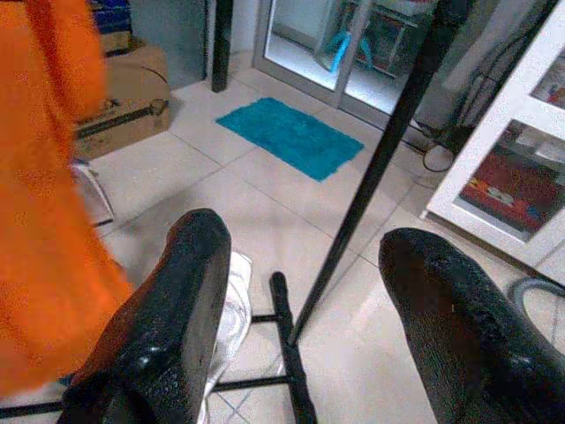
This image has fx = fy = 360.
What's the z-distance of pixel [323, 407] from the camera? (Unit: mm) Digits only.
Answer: 718
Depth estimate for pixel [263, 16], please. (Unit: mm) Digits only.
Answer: 1551
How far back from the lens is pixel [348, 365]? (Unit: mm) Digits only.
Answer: 786
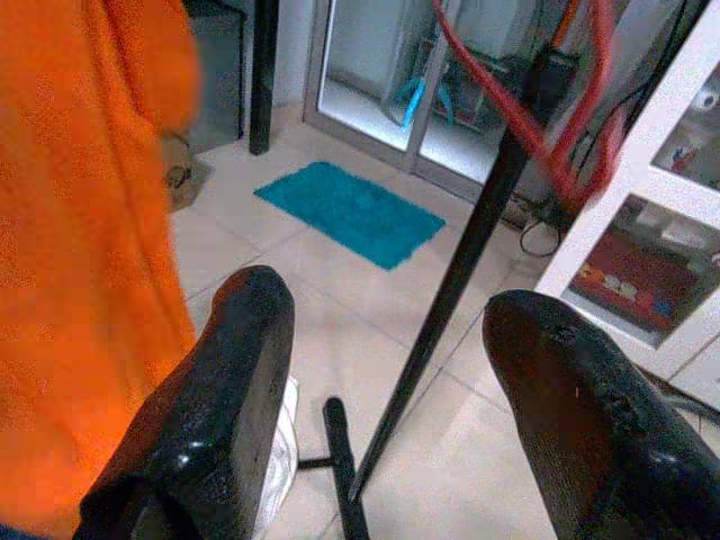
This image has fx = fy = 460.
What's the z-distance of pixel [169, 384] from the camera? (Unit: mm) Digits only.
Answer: 64
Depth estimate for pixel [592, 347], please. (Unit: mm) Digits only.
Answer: 70
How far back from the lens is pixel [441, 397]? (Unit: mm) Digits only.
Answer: 929
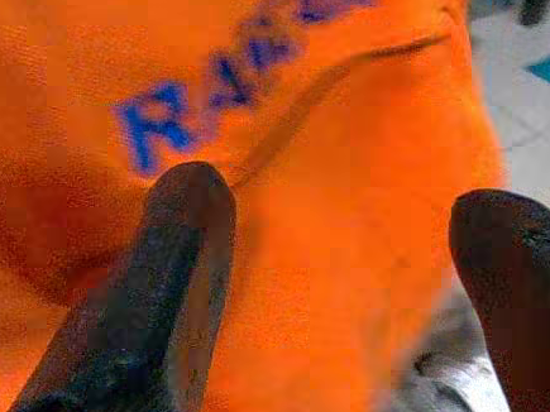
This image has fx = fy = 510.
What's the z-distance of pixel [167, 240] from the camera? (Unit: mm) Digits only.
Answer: 73
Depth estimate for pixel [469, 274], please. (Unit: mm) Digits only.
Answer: 96
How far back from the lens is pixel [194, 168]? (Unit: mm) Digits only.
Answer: 107
